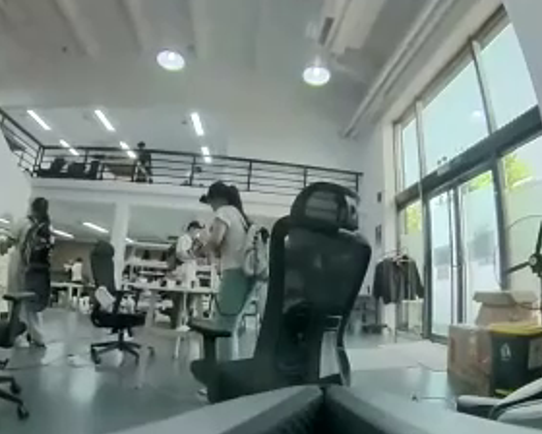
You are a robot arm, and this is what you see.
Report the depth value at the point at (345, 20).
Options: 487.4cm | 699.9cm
487.4cm

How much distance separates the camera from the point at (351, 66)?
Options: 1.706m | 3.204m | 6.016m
6.016m

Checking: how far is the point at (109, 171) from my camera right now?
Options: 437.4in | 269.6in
269.6in

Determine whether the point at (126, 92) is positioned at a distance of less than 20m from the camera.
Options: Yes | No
Yes

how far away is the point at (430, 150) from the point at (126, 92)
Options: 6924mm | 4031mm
6924mm

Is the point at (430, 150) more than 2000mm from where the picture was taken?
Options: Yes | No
Yes

